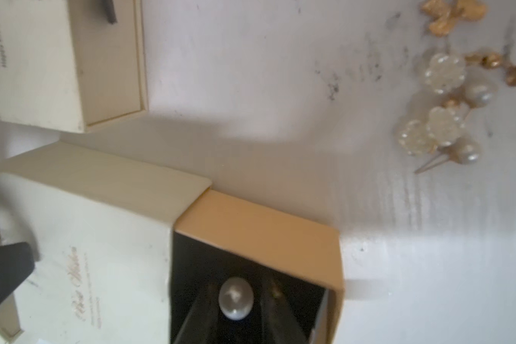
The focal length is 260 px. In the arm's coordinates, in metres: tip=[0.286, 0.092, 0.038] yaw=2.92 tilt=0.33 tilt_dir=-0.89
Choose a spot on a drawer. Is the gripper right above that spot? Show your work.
Drawer: at (263, 227)
Where the gripper would land: (248, 250)
Error right in the image ≈ 0.009 m
Error up in the image ≈ 0.021 m
Image right, in the arm's axes = (cos(yaw), sin(yaw)) = (cos(2.92), sin(2.92)) = (-0.976, 0.220)
Image up, in the arm's axes = (-sin(yaw), cos(yaw)) = (-0.220, -0.976)
Move = error right × image right + error up × image up = 0.009 × (-0.976, 0.220) + 0.021 × (-0.220, -0.976) = (-0.013, -0.019) m
Target = tip + move = (0.286, 0.092) + (-0.013, -0.019) = (0.273, 0.073) m
Distance to move = √((-0.013)² + (-0.019)²) = 0.023 m
Lined up (within 0.02 m)? 0.023 ≥ 0.02, so no
